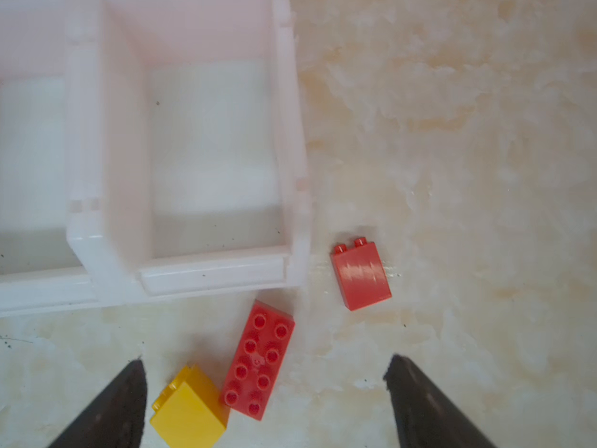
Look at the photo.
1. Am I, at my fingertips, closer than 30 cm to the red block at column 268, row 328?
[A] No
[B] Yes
B
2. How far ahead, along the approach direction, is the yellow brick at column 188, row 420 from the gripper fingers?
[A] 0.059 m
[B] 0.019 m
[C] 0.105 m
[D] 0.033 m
A
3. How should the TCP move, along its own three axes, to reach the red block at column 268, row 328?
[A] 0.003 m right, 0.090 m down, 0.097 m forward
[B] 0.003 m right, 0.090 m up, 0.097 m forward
A
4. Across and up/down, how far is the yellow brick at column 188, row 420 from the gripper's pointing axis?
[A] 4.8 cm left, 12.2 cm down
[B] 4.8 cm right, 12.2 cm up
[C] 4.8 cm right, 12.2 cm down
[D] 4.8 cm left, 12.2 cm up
A
